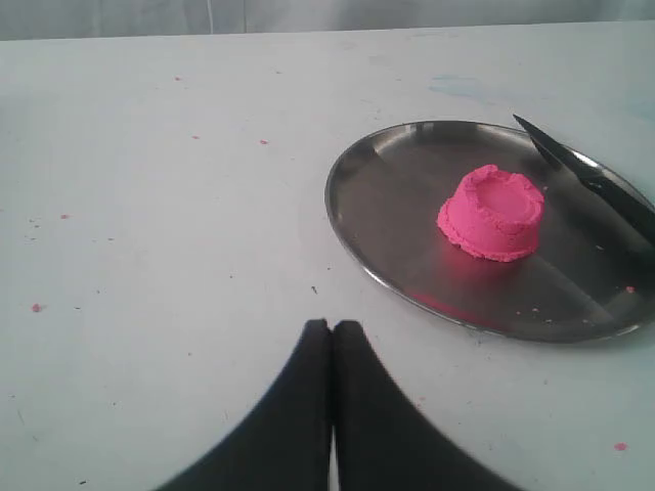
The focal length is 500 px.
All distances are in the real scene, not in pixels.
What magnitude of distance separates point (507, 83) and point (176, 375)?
0.519 meters

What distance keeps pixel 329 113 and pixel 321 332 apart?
44.1 cm

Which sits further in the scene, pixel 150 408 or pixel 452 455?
pixel 150 408

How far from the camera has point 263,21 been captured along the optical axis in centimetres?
78.4

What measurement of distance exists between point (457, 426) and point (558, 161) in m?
0.276

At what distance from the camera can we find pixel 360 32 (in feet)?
2.464

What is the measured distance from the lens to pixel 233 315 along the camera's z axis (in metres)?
0.304

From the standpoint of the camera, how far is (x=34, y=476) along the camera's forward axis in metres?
0.226

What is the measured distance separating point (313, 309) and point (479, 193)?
15.2cm

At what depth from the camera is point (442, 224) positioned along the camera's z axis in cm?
37.9

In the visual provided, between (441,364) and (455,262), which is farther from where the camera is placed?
(455,262)

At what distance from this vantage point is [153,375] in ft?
0.883

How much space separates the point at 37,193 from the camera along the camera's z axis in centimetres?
38.9

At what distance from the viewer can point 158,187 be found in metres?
0.405

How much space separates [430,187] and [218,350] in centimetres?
22.0

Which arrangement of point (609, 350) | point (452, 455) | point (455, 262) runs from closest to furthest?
1. point (452, 455)
2. point (609, 350)
3. point (455, 262)

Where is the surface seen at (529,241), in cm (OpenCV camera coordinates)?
(14.3, 1.3, 35.7)

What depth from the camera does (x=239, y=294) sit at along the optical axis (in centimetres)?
31.8

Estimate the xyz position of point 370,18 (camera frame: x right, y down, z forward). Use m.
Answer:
(0.071, -0.323, 0.801)

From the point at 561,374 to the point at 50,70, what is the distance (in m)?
0.587

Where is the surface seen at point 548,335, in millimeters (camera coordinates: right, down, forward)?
(131, 66, 299)

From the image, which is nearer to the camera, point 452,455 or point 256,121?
point 452,455

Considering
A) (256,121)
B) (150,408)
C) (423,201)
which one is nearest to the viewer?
(150,408)
